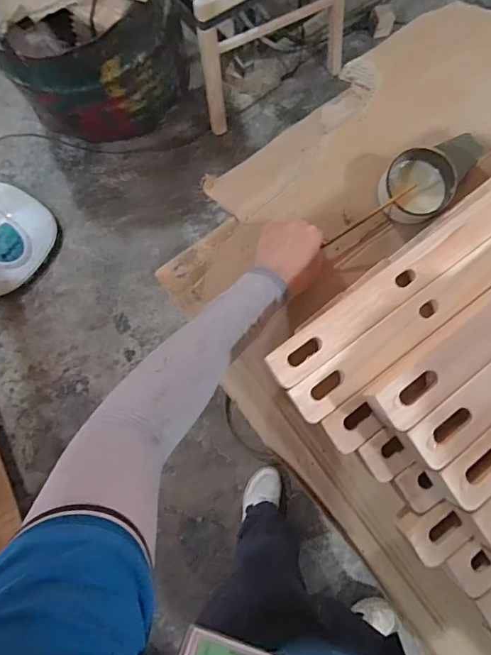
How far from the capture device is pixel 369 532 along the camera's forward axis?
0.483 m

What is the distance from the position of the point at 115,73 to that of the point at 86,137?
270 millimetres

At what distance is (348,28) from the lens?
145.0cm

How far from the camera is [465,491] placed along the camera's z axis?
0.971 feet

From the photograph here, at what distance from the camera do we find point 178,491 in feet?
4.078

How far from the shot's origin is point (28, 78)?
3.768 ft

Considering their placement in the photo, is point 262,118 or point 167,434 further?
point 262,118

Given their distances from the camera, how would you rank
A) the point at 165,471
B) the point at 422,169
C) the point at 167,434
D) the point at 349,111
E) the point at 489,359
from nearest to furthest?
the point at 489,359 → the point at 167,434 → the point at 422,169 → the point at 349,111 → the point at 165,471

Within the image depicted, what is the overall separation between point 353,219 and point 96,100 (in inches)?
40.79

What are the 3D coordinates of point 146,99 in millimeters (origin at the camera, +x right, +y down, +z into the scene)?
(-304, -708, 1308)

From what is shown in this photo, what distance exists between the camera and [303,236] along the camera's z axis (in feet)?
1.466

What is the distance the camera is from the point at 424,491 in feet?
1.094

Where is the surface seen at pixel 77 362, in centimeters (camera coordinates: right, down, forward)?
(-50.0, 9.9, 132.0)

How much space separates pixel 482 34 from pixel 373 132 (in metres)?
0.233

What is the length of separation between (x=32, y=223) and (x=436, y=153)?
1232 mm

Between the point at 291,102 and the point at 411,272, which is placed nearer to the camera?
the point at 411,272

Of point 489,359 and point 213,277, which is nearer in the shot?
point 489,359

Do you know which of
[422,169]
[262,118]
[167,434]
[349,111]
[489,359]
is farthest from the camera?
[262,118]

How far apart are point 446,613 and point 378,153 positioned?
54.8 cm

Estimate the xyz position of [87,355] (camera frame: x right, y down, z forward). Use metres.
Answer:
(-0.472, 0.081, 1.323)

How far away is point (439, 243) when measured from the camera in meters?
0.370

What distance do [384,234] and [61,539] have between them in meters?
0.472

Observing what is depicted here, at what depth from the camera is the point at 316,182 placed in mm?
550
